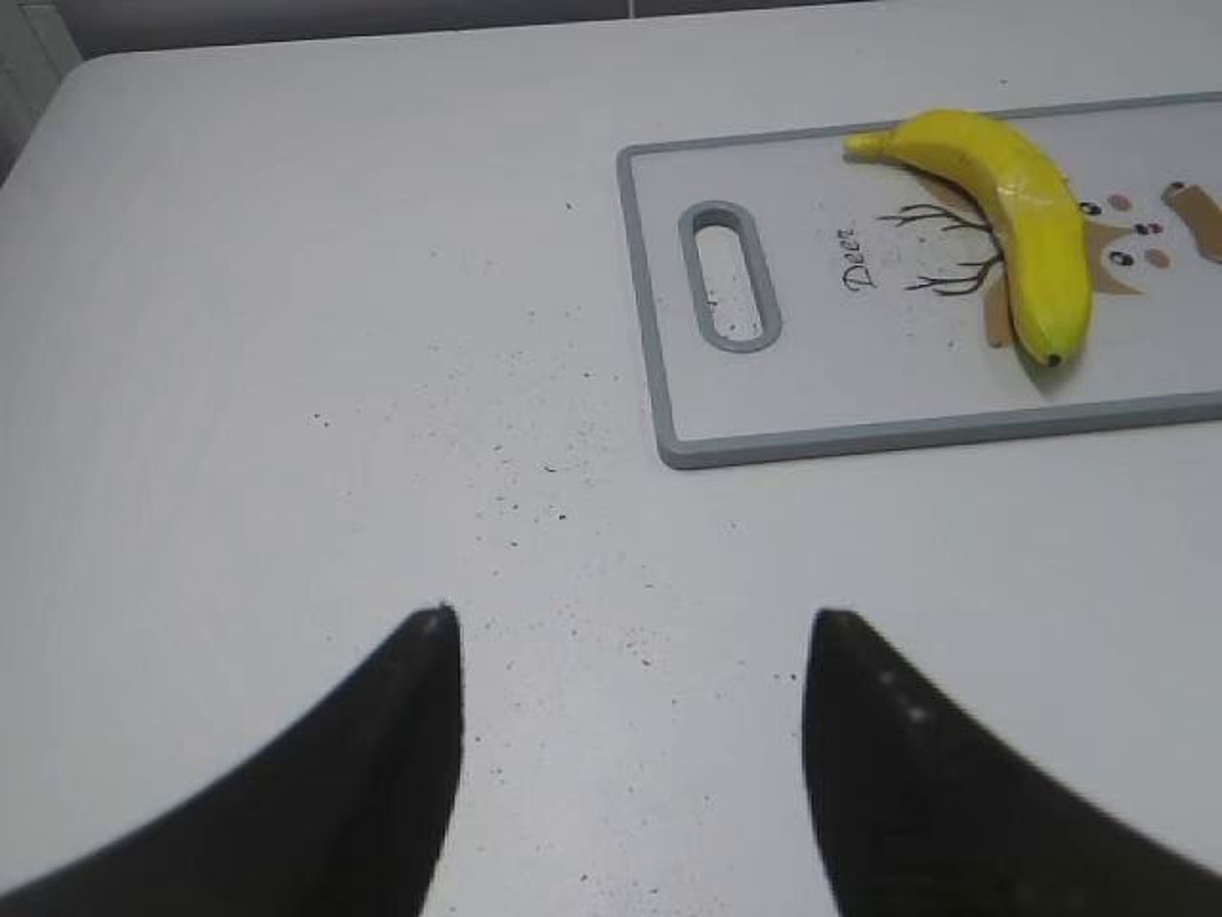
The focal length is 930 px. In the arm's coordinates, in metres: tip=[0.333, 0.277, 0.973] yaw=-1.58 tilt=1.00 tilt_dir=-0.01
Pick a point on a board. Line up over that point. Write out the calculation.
Board: pixel (915, 428)
Where the gripper would land: below the image
Offset right in the image ≈ 0.126 m
Offset up in the image ≈ 0.199 m
Image right, in the arm's axes = (cos(yaw), sin(yaw)) = (cos(-1.58), sin(-1.58)) = (-0.009, -1.000)
Image up, in the arm's axes = (-sin(yaw), cos(yaw)) = (1.000, -0.009)
Move = offset right · image right + offset up · image up = 0.126 · (-0.009, -1.000) + 0.199 · (1.000, -0.009) = (0.198, -0.128) m
Target = tip + move = (0.333, 0.277) + (0.198, -0.128) = (0.531, 0.149) m
Length of the move = √(0.198² + (-0.128)²) = 0.236 m
Lined up before the move (within 0.02 m)? 0.236 ≥ 0.02, so no
